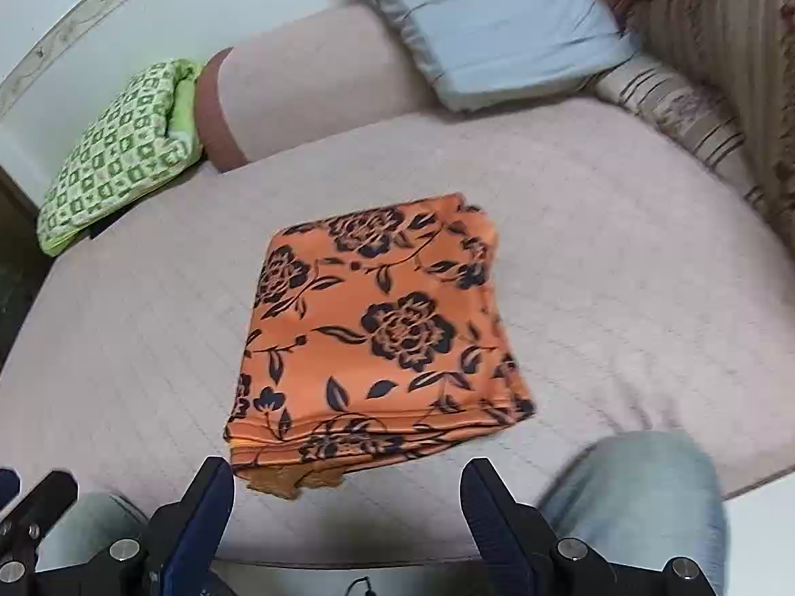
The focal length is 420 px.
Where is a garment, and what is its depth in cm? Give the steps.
Pixel: (376, 353)
Edge pixels: (241, 372), (499, 318)
Size in pixels = √((499 − 241)² + (372 − 318)²) = 264 px
Real size ≈ 23.2 cm
Distance from the camera = focal length × real size ÷ size in pixels = 420 × 23.2 ÷ 264 = 36.9 cm
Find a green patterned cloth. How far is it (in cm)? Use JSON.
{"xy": [143, 139], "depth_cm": 75.0}
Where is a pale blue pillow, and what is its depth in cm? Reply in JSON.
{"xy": [492, 17], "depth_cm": 47.6}
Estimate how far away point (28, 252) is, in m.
1.16
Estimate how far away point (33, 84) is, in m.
0.85
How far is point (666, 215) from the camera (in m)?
0.35
